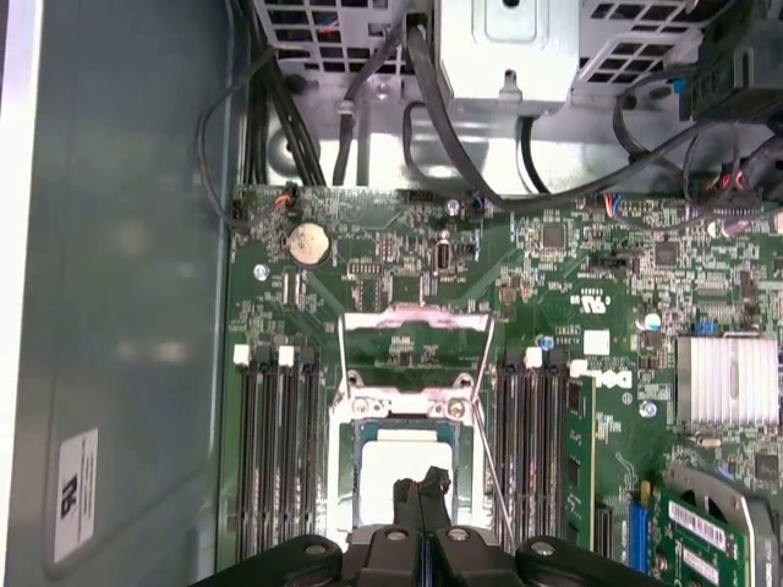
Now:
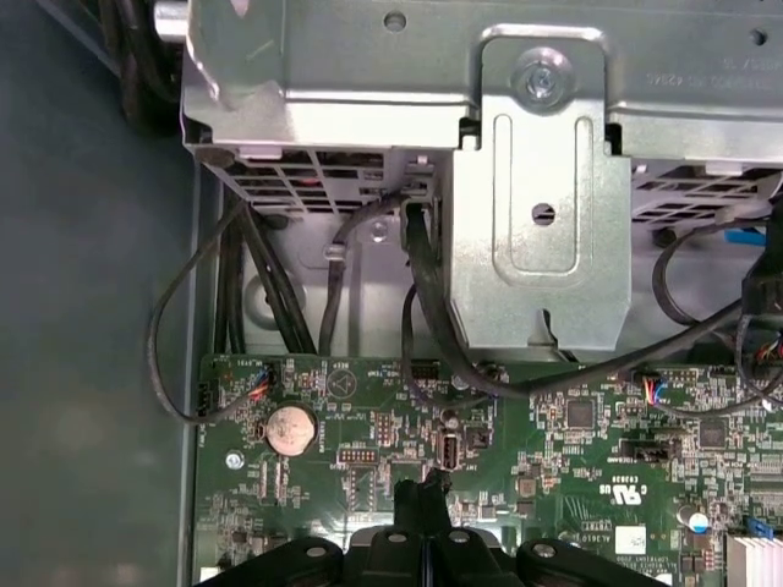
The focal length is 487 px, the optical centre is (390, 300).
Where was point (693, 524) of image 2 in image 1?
[648, 322]
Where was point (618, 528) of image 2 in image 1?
[586, 332]
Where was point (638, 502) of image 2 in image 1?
[602, 310]
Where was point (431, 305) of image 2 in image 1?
[425, 77]
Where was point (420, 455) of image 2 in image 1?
[418, 269]
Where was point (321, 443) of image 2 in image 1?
[334, 258]
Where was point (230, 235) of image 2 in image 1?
[256, 94]
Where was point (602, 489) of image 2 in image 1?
[572, 300]
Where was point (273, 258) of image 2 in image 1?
[293, 109]
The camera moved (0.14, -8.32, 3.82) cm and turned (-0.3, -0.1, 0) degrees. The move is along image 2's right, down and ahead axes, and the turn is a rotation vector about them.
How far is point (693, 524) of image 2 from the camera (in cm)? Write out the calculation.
Same point in image 1: (648, 322)
Lens distortion: small
Corrected for the turn = (648, 322) rotated by (0.3, 0.1, 0) degrees = (649, 319)
Parallax in y = 319 - 524 = -205 px
Pixels from centre = 319 - 300 = 19 px
Depth = (focal length * move down - pixels from centre * move ahead) / parallax = (487 * (-8.32) - 19 * 3.82) / (-205) = (-4051.84 - 72.58) / (-205) = -4124.42 / (-205) = 20.1 cm
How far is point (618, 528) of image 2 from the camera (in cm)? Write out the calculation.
Same point in image 1: (586, 332)
Lens distortion: small
Corrected for the turn = (586, 332) rotated by (0.3, 0.1, 0) degrees = (587, 329)
Parallax in y = 329 - 528 = -199 px
Pixels from centre = 329 - 300 = 29 px
Depth = (focal length * move down - pixels from centre * move ahead) / parallax = (487 * (-8.32) - 29 * 3.82) / (-199) = (-4051.84 - 110.78) / (-199) = -4162.62 / (-199) = 20.9 cm
